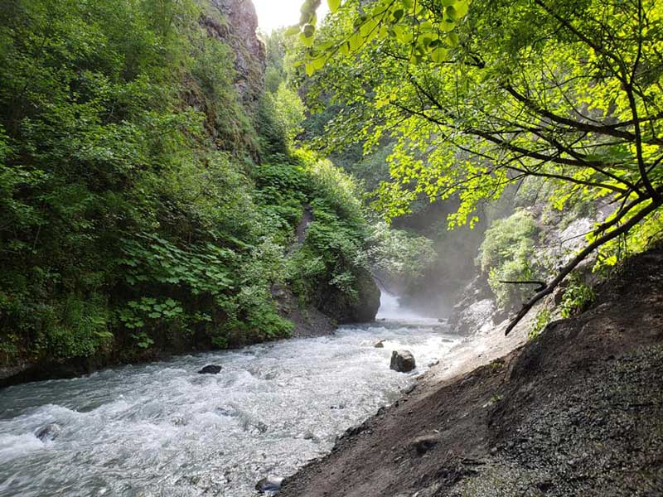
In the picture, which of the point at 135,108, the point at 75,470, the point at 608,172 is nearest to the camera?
the point at 608,172

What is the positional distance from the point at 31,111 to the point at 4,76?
0.58 metres

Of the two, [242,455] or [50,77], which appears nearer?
[242,455]

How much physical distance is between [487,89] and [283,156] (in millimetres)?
17184

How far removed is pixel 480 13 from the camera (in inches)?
79.4

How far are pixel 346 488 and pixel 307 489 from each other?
46 cm

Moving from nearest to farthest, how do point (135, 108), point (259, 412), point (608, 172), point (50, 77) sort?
point (608, 172) → point (259, 412) → point (50, 77) → point (135, 108)

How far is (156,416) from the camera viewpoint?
172 inches

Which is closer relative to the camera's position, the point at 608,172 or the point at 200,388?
the point at 608,172

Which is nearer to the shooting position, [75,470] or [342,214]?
[75,470]

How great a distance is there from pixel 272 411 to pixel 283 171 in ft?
46.0

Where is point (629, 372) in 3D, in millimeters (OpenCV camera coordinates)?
(1644, 684, 1780)

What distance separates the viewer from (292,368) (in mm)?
6895

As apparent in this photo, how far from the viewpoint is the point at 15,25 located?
595cm

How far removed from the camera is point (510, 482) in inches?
58.9

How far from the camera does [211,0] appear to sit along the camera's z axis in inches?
710

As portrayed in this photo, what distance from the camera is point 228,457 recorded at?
3.51m

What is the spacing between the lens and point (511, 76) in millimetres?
2215

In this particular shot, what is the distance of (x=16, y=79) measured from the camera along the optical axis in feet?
18.2

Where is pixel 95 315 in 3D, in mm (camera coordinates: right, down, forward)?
(-4259, 1205, 5828)

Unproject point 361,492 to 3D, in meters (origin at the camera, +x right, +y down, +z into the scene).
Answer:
(0.22, 1.75, 2.31)

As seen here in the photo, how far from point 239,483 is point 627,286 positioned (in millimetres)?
3815

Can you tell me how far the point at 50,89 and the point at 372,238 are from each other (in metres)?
12.8
